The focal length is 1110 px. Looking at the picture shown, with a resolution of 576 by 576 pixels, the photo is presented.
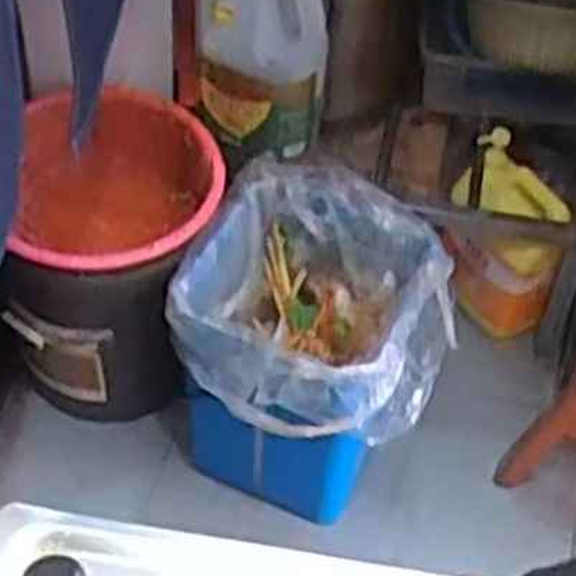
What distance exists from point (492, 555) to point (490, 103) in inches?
25.39

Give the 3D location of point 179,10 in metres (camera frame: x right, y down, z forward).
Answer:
(-0.136, -0.346, 1.416)

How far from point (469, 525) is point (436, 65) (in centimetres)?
64.9

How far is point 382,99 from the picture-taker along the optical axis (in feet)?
5.37

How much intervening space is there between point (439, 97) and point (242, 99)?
1.157ft

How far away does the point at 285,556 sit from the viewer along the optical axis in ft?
2.25

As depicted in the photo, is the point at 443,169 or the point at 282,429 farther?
the point at 443,169

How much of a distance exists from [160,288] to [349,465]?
14.58 inches

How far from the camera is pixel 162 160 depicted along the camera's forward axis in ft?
4.81

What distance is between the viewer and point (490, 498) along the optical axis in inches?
59.40

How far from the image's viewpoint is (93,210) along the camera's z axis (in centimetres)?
146.7

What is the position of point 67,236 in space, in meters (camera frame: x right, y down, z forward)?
(-0.289, -0.067, 1.470)

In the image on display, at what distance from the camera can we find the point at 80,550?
2.261 feet

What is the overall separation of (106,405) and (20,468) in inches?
5.57

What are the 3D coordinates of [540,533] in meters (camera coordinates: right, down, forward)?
(0.343, 0.333, 1.485)

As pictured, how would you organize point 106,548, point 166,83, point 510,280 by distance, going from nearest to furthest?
1. point 106,548
2. point 166,83
3. point 510,280

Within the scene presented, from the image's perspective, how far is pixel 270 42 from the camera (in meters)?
1.39

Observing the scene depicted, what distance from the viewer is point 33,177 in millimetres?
1441

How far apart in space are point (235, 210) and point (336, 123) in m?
0.35

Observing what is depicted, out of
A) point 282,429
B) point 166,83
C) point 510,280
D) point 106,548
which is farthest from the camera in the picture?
point 510,280

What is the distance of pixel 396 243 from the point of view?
4.485ft

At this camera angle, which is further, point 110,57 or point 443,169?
point 443,169

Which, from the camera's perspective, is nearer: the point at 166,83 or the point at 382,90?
the point at 166,83
